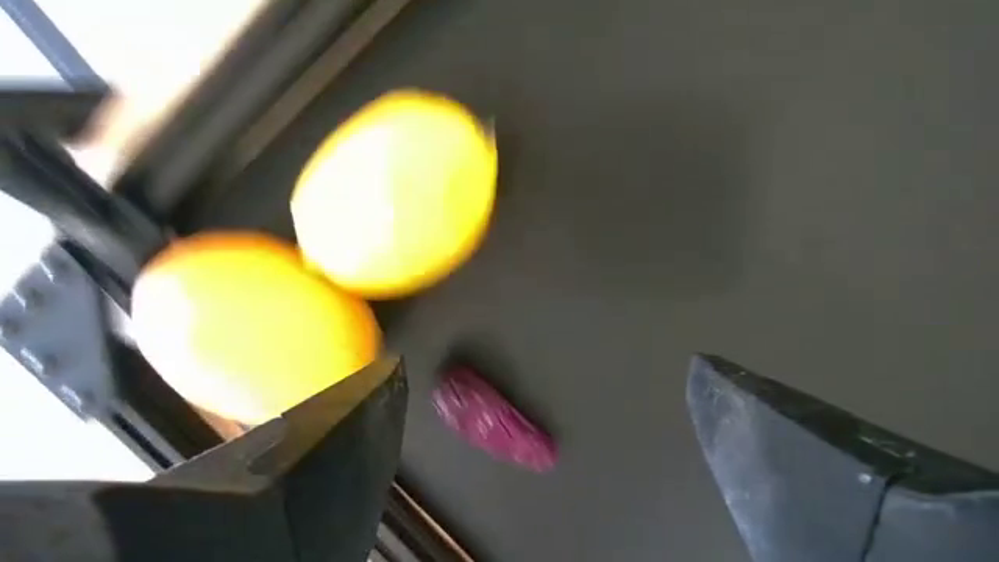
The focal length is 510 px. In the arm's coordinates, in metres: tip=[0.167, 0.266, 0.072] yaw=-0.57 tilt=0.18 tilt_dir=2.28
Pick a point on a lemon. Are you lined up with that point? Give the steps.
Lemon: at (394, 194)
Spot straight below the gripper: (567, 286)
Offset right in the picture ≈ -0.043 m
Offset up in the picture ≈ 0.035 m
Picture right, in the arm's axes = (cos(yaw), sin(yaw)) = (cos(-0.57), sin(-0.57)) = (0.842, -0.540)
Picture up, in the arm's axes = (-sin(yaw), cos(yaw)) = (0.540, 0.842)
Move = offset right · picture right + offset up · picture up = -0.043 · (0.842, -0.540) + 0.035 · (0.540, 0.842) = (-0.017, 0.053) m
Target = tip + move = (0.167, 0.266) + (-0.017, 0.053) = (0.150, 0.319) m
Distance to move = √((-0.017)² + 0.053²) = 0.056 m
Lined up (within 0.02 m)? 0.056 ≥ 0.02, so no
